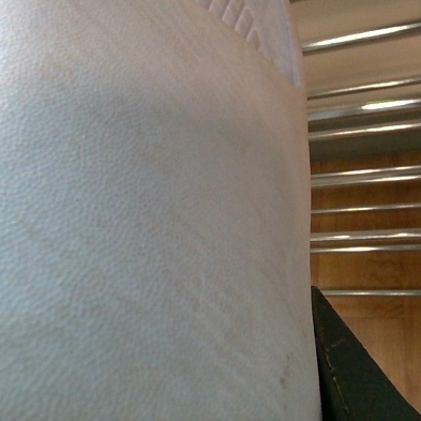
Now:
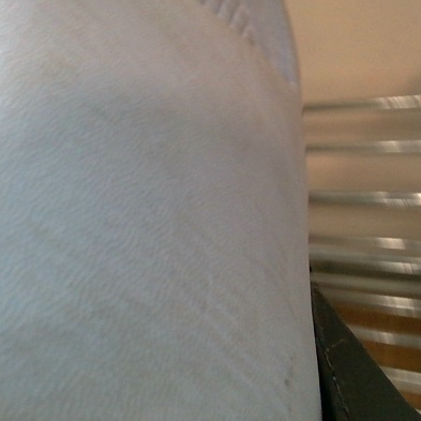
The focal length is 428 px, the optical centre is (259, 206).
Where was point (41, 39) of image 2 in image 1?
moved
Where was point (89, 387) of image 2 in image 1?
moved
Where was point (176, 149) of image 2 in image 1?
moved
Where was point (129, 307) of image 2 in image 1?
moved
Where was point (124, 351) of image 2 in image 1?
moved
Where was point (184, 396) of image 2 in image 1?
moved
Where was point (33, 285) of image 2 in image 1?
moved
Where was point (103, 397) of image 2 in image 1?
moved
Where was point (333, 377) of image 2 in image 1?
on the gripper
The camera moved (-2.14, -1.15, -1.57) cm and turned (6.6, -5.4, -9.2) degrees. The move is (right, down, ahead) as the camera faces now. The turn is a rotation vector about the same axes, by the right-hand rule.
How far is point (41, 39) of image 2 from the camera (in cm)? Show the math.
Same point in image 1: it moved, so can't triangulate
Estimated depth ≈ 6.1 cm
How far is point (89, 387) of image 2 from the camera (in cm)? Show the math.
Same point in image 1: it moved, so can't triangulate
Estimated depth ≈ 5.4 cm
